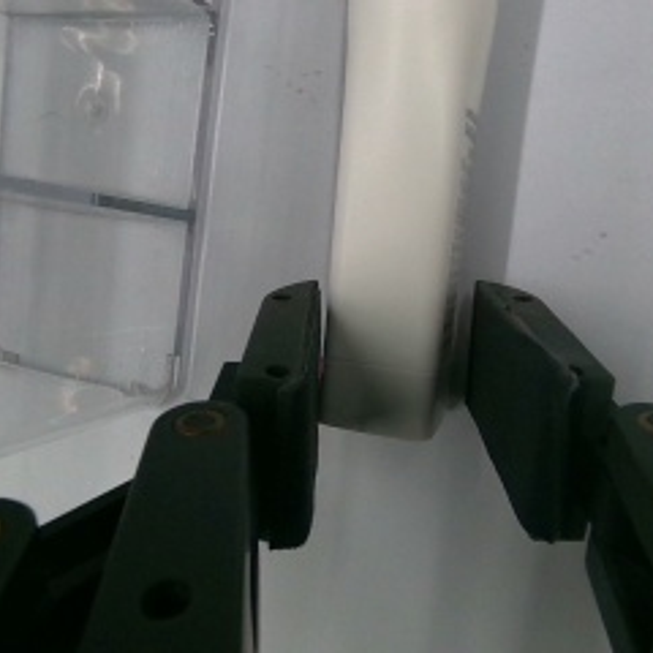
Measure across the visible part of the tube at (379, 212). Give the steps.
True span ≈ 1.9 cm
Edge pixels: (335, 209), (459, 220)
Apparent span = √((459 − 335)² + (220 − 209)²) = 124 px
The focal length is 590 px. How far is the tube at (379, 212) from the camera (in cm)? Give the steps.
Distance from the camera = focal length × true span ÷ apparent span = 590 × 1.9 ÷ 124 = 9.0 cm
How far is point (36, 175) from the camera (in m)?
0.141
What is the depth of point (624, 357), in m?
0.104
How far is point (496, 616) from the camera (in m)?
0.114
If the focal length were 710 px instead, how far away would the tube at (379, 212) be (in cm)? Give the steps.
Distance from the camera = focal length × true span ÷ apparent span = 710 × 1.9 ÷ 124 = 10.9 cm
